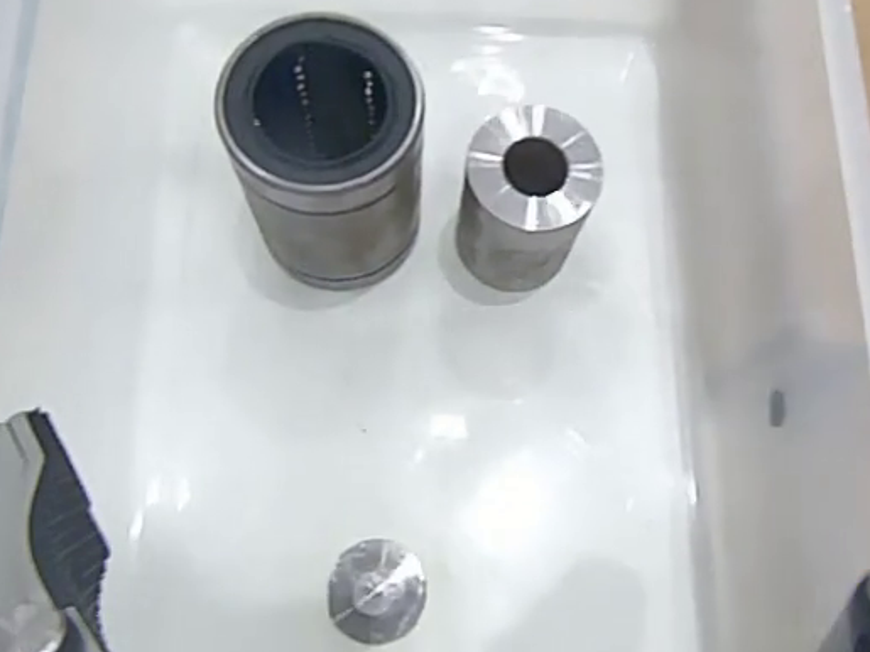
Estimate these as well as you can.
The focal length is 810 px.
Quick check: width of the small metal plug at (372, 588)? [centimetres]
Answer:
2.3 cm
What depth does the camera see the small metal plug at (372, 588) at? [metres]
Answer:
0.189 m.
